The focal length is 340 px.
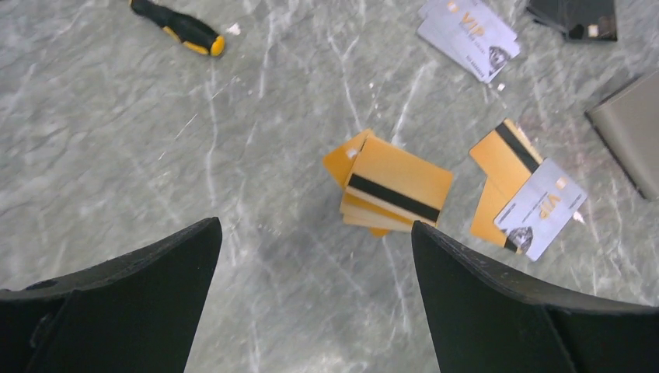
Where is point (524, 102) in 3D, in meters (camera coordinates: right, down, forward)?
(0.190, -0.083, 0.324)

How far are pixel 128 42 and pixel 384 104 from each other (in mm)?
238

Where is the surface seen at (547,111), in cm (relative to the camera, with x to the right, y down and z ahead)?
(21.4, -7.5, 32.5)

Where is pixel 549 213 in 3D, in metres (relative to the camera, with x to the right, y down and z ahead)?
(0.207, 0.023, 0.312)

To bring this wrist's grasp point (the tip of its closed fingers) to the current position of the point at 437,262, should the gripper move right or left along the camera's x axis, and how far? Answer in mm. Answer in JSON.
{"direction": "right", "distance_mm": 43}

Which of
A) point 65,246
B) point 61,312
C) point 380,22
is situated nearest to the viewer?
point 61,312

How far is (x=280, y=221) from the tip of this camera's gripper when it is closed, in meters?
0.148

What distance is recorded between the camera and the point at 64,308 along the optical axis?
0.062 m

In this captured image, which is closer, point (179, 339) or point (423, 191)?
point (179, 339)

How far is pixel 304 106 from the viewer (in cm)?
30.5

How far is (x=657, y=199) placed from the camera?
1.065 feet

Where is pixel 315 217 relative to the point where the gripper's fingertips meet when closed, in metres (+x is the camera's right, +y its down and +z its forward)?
(-0.006, 0.008, 0.146)

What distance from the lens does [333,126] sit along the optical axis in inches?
12.03

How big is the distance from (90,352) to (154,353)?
0.093 ft

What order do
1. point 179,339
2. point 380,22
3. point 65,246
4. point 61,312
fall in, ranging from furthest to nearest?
point 380,22 → point 65,246 → point 179,339 → point 61,312

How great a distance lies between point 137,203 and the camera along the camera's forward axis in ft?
0.933

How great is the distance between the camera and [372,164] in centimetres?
29.9

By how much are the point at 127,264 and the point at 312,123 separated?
231 mm

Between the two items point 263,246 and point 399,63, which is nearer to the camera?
point 263,246

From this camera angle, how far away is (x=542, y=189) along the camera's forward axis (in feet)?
1.029

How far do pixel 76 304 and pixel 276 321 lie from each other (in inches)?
9.31

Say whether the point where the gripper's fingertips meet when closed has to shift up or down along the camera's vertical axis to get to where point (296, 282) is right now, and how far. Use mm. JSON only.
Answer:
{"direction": "down", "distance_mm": 63}

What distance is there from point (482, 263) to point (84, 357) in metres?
0.098

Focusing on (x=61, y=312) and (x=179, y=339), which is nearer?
(x=61, y=312)

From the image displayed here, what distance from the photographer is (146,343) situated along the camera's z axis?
0.090 metres

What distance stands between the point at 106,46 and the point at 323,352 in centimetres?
33.0

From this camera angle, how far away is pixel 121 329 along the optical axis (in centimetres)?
8.0
